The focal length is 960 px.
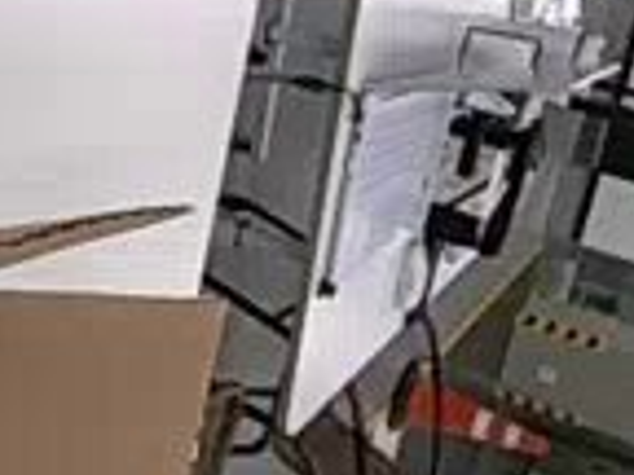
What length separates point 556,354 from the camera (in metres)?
8.203

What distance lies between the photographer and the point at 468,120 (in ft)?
4.504

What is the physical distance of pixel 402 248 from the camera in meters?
1.401

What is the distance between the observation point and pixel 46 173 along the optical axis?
1.412 ft

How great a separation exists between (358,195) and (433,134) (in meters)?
0.257

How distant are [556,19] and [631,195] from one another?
8130 mm

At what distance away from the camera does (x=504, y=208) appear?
1.451 m

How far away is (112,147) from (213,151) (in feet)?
0.330

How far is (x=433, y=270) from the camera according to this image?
62.10 inches

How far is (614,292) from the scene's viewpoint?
31.117 feet

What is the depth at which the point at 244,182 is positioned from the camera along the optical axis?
2.531 metres

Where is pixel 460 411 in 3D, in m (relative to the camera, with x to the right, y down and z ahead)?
(0.737, 0.893, 4.850)

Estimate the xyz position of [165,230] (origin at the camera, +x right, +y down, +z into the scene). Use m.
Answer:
(-0.084, -0.004, 0.539)

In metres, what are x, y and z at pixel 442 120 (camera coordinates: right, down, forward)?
(0.181, -0.167, 1.364)

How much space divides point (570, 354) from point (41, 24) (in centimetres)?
816.6

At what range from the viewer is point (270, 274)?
2.964 meters
